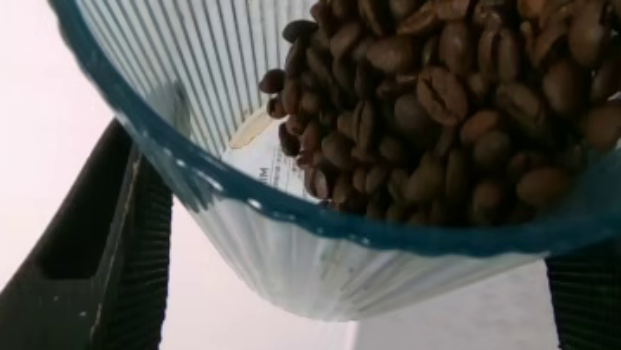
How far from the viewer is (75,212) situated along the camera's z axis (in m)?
0.087

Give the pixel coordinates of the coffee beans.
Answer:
(485, 30)

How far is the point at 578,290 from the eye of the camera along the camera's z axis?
0.101 metres

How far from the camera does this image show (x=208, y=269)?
0.683m

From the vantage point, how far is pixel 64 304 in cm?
7.5

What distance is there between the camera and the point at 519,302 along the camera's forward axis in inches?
15.62

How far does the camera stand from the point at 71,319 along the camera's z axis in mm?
73

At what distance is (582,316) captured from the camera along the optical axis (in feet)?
0.326

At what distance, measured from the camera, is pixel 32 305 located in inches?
2.93
